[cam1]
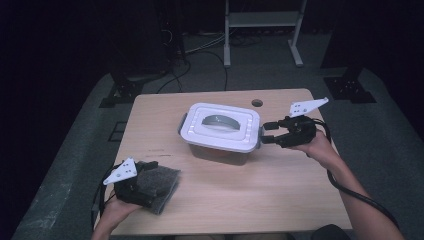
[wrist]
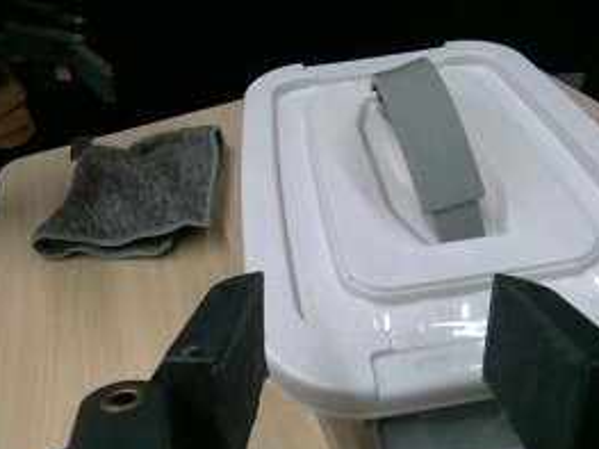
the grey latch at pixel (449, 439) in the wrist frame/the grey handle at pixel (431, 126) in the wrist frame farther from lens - The grey handle.
